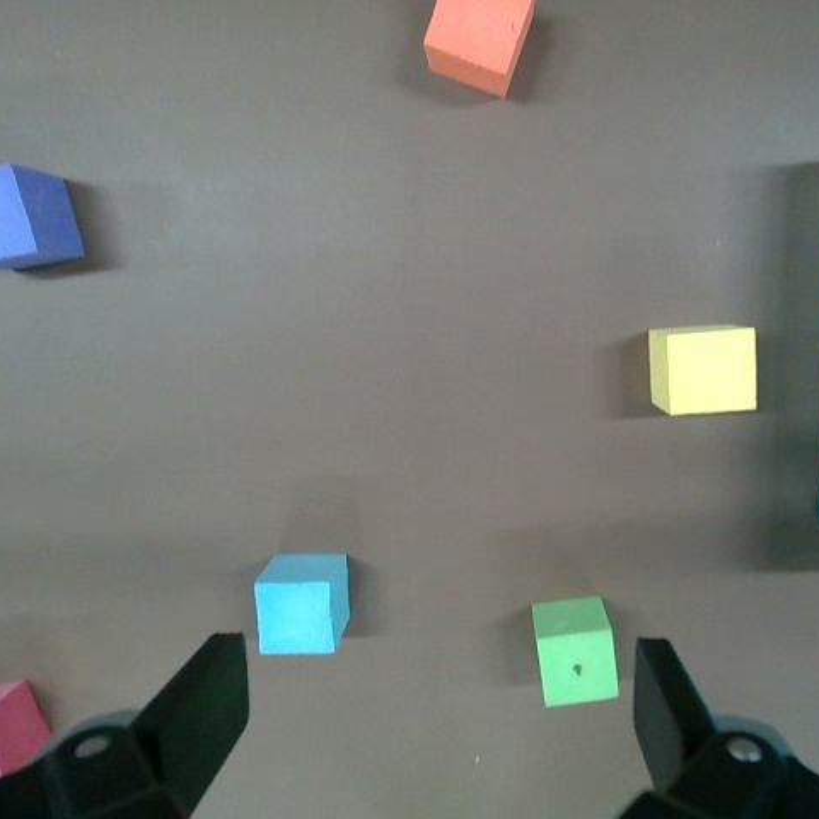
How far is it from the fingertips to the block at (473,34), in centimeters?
Approx. 42 cm
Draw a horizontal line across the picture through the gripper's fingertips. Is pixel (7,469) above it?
Yes
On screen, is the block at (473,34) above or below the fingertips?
Above
